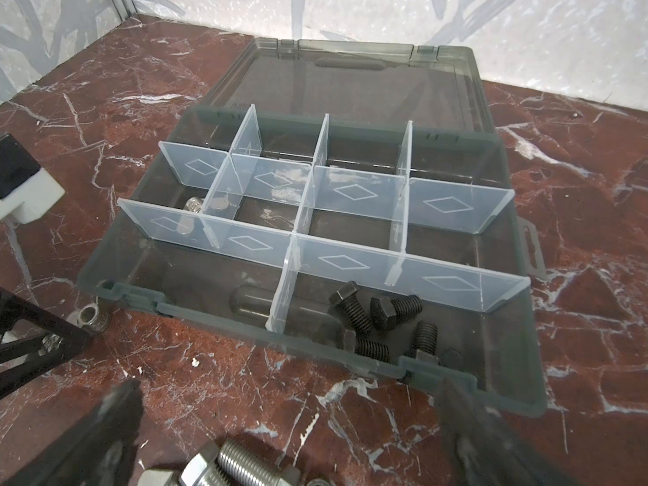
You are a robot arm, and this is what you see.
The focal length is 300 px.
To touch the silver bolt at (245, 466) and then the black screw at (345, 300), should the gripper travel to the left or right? right
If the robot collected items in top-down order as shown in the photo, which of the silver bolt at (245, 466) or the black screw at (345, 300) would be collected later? the silver bolt
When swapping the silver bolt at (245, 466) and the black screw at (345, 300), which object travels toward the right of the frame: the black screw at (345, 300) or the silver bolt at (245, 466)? the silver bolt
